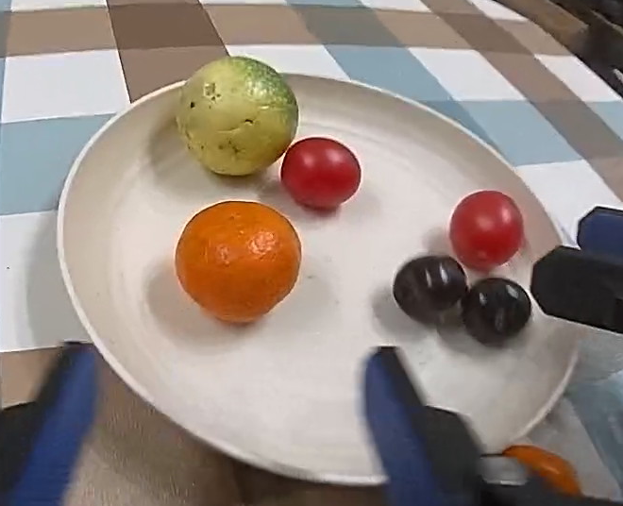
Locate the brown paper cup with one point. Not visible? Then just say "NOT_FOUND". NOT_FOUND
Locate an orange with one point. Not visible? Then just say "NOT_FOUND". <239, 261>
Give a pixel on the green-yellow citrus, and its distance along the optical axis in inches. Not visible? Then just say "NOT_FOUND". <237, 116>, 8.4 in
